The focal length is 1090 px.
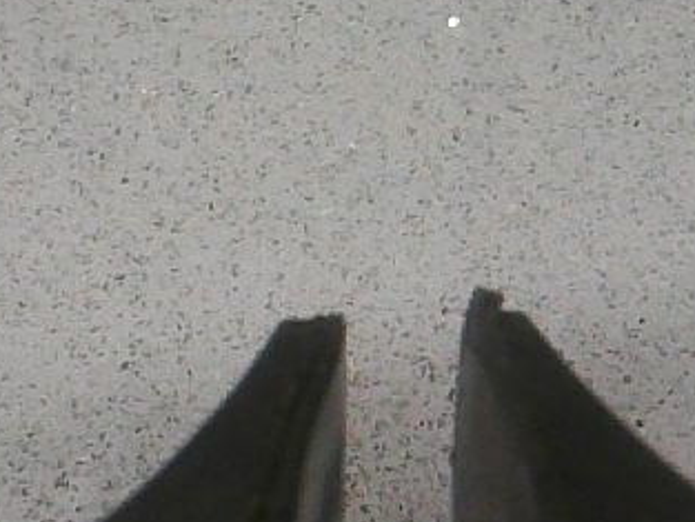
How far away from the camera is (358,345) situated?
1.161 feet

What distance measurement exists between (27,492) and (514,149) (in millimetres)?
190

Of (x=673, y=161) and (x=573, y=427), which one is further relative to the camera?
(x=673, y=161)

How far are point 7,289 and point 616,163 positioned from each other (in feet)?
0.684

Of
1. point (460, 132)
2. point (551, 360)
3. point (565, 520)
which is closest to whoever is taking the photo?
point (565, 520)

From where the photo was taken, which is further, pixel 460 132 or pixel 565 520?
pixel 460 132

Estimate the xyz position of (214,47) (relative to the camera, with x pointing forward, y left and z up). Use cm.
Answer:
(39.9, 4.9, 7.9)

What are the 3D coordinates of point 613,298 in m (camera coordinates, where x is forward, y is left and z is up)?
(0.353, -0.086, -0.012)

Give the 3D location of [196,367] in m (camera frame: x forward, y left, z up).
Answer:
(0.356, 0.048, -0.033)

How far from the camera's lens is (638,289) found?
1.158 ft

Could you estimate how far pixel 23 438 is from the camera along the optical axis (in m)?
0.352

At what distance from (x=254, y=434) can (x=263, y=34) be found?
1.059 feet

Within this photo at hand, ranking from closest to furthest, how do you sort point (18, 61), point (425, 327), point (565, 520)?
point (565, 520)
point (425, 327)
point (18, 61)

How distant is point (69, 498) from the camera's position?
0.345 metres

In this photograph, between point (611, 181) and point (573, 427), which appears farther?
point (611, 181)

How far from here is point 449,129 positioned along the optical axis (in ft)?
1.244

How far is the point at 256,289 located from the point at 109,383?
0.177ft

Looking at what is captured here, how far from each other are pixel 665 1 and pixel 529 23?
51mm

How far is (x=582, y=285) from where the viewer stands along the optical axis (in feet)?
1.165

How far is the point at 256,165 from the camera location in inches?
14.97

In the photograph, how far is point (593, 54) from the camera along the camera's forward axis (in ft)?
1.265

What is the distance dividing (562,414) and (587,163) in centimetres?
28.6

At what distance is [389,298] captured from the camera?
1.178 ft
